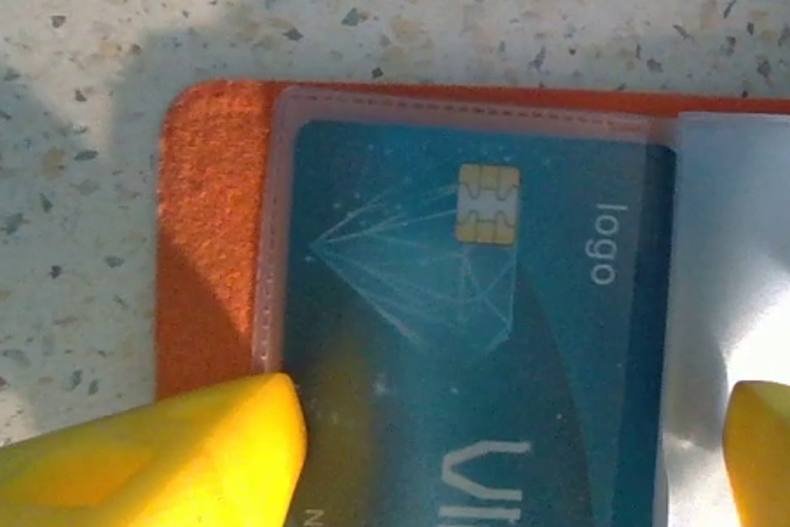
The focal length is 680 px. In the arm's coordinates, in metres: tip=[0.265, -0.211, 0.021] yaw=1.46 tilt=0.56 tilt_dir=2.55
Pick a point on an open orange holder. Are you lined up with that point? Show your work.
Open orange holder: at (211, 222)
Spot straight below the gripper: (503, 411)
Offset right in the image ≈ -0.040 m
Offset up in the image ≈ 0.027 m
Image right, in the arm's axes = (cos(yaw), sin(yaw)) = (cos(1.46), sin(1.46)) = (0.111, 0.994)
Image up, in the arm's axes = (-sin(yaw), cos(yaw)) = (-0.994, 0.111)
Move = offset right × image right + offset up × image up = -0.040 × (0.111, 0.994) + 0.027 × (-0.994, 0.111) = (-0.031, -0.037) m
Target = tip + move = (0.265, -0.211) + (-0.031, -0.037) = (0.234, -0.248) m
Distance to move = √((-0.031)² + (-0.037)²) = 0.048 m
Lined up (within 0.02 m)? 0.048 ≥ 0.02, so no
